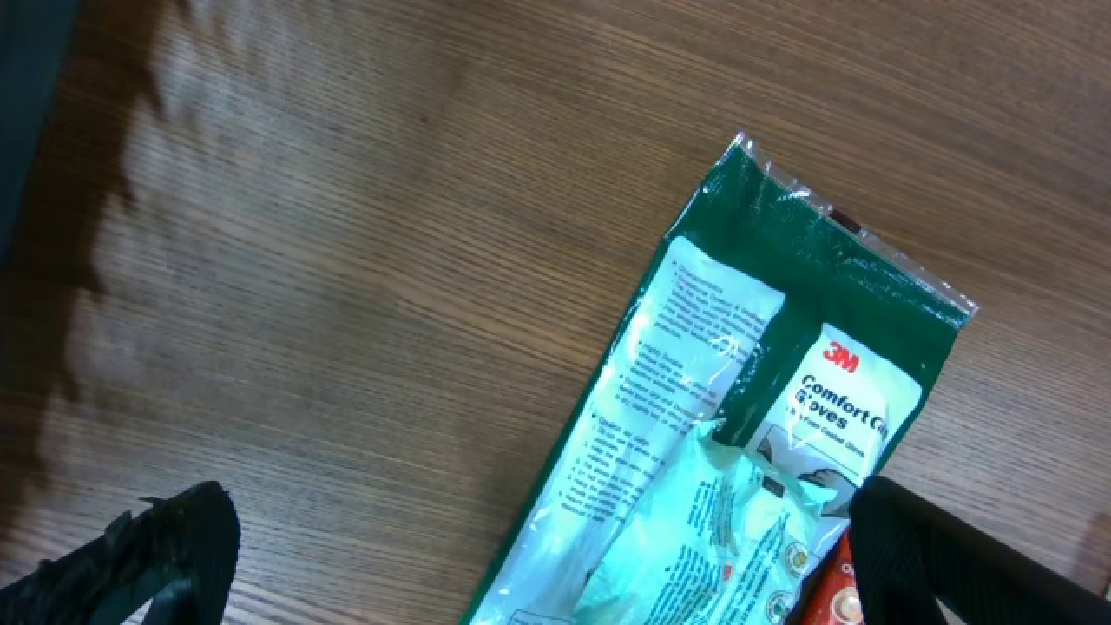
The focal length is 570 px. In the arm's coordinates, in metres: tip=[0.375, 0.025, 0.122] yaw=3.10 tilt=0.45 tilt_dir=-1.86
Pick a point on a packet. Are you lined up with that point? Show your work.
Packet: at (773, 283)
Where the gripper would land: (513, 388)
Error right in the image ≈ 0.103 m
Error up in the image ≈ 0.044 m
Image right, in the arm's axes = (cos(yaw), sin(yaw)) = (cos(3.10), sin(3.10)) = (-0.999, 0.042)
Image up, in the arm's axes = (-sin(yaw), cos(yaw)) = (-0.042, -0.999)
Move = error right × image right + error up × image up = 0.103 × (-0.999, 0.042) + 0.044 × (-0.042, -0.999) = (-0.105, -0.040) m
Target = tip + move = (0.375, 0.025) + (-0.105, -0.040) = (0.270, -0.015) m
Length of the move = √((-0.105)² + (-0.040)²) = 0.112 m
Lined up (within 0.02 m)? 0.112 ≥ 0.02, so no
